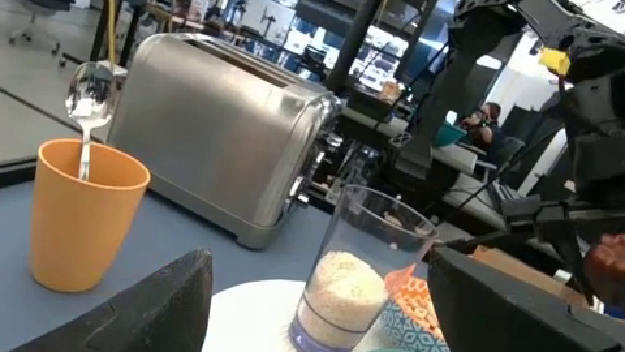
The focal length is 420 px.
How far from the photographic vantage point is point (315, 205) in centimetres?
77.9

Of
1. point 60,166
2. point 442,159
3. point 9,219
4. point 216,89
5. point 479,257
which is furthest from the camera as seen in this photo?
point 442,159

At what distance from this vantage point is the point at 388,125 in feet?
3.91

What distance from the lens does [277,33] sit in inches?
182.68

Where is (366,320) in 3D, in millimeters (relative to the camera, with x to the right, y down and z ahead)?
(46, 124, 361)

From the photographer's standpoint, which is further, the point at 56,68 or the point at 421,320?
the point at 56,68

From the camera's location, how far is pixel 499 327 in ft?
0.26

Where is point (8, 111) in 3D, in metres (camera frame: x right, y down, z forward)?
(-2.152, -0.459, 2.837)

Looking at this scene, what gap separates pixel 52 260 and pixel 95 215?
53mm

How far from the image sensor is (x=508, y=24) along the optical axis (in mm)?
630

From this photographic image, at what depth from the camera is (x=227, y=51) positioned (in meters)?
0.57

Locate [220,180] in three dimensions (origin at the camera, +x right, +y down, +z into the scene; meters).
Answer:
(-0.112, 0.006, 0.505)

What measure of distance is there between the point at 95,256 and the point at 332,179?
0.54 m

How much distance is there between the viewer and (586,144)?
0.37m

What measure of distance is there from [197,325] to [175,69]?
45.5cm

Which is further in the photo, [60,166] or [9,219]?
[9,219]

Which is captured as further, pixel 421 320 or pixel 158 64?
pixel 158 64

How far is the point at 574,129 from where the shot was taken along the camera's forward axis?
0.40 meters

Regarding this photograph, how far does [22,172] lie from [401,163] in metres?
0.56

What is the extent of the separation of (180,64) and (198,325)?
455 mm

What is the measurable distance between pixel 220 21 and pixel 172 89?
4396 mm

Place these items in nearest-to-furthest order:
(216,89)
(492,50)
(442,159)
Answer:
(216,89) → (492,50) → (442,159)

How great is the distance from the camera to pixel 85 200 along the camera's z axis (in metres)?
0.29
